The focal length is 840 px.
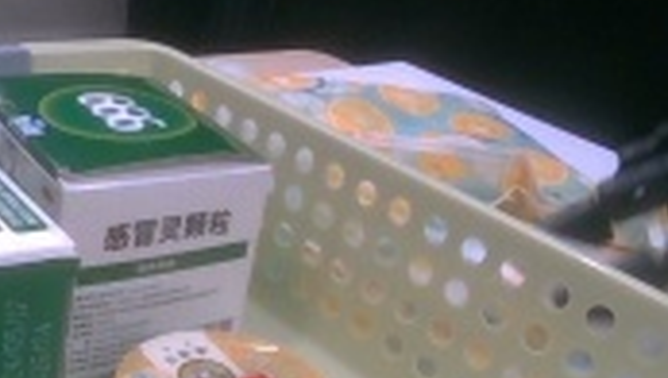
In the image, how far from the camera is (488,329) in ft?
0.92

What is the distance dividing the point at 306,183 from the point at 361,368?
0.07 metres

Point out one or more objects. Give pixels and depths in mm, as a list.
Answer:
- basket wall (496, 318): 278 mm

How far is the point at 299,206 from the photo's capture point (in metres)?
0.32

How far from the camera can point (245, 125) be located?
0.34 meters

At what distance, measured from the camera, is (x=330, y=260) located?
0.32 metres

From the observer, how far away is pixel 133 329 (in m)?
0.27

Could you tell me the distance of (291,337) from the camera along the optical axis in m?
0.33

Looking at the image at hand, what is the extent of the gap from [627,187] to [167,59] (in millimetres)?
205

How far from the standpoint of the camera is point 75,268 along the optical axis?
17.1 cm

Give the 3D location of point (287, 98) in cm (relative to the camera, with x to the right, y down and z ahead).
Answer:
(-3.3, -6.0, 57.0)

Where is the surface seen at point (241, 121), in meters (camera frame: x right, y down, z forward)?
(-0.038, -0.026, 0.336)

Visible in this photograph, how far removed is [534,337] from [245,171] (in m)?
0.11

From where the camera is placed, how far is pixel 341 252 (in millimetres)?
313

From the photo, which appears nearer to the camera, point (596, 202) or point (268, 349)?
point (268, 349)

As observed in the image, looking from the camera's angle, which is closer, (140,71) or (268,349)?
(268,349)

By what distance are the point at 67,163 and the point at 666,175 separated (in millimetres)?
248

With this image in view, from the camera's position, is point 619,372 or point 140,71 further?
point 140,71
